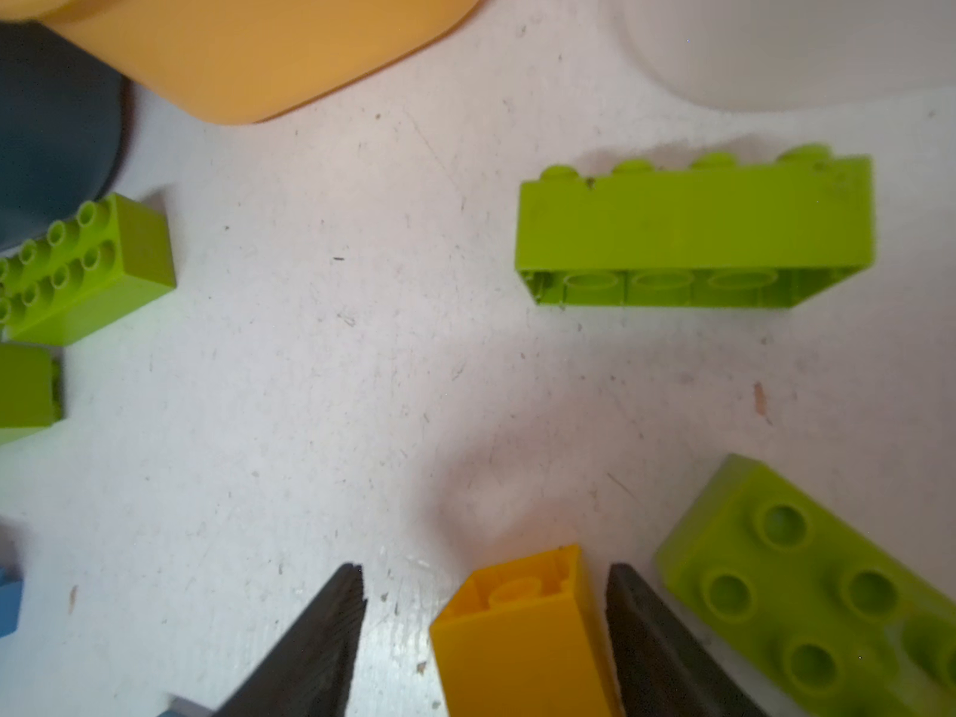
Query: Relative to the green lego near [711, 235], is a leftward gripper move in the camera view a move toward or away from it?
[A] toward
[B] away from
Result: [B] away from
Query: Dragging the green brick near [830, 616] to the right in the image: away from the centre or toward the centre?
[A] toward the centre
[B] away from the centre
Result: [B] away from the centre
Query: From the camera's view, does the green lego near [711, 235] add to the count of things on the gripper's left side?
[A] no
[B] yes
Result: [A] no
